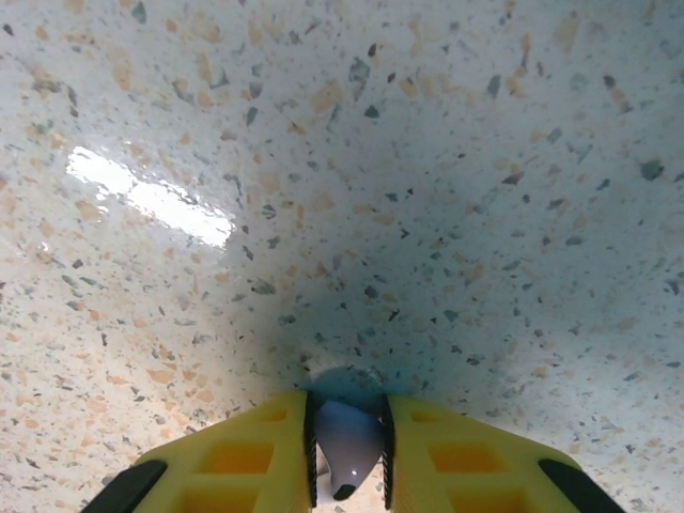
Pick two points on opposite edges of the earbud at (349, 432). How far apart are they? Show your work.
True size ≈ 1.8 cm
Opposite edges: (342, 403), (361, 483)
Apparent size = √((361 - 342)² + (483 - 403)²) = 82 px
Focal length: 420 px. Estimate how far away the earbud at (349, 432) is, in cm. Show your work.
Depth = focal length · true size / apparent size = 420 · 1.8 / 82 = 9.2 cm
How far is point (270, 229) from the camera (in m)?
0.07
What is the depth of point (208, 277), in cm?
7.9
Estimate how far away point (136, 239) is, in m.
0.08
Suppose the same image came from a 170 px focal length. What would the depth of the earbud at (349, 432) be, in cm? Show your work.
Depth = focal length · true size / apparent size = 170 · 1.8 / 82 = 3.7 cm
